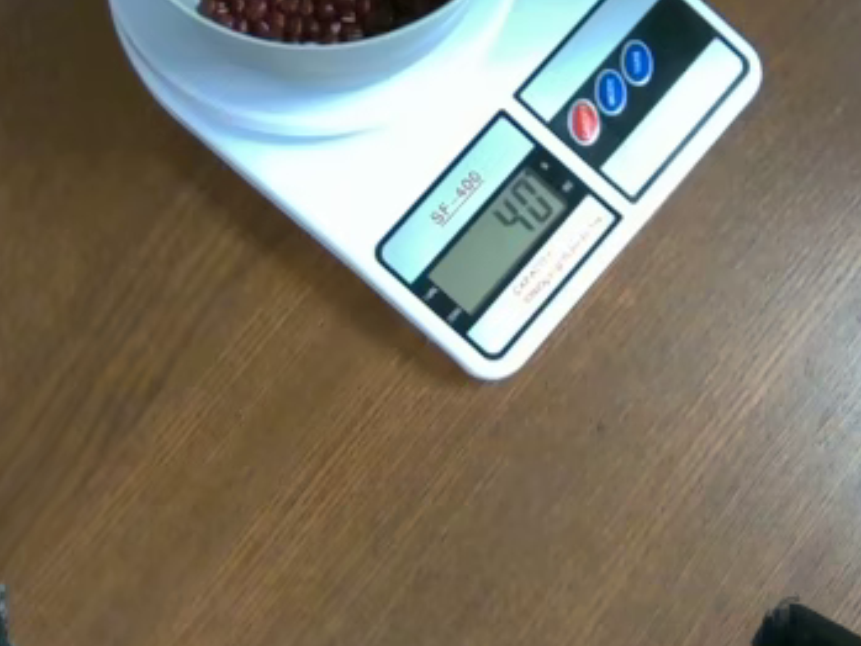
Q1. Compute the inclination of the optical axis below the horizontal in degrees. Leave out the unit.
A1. 79

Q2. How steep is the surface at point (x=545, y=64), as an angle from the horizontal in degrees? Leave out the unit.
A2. 7

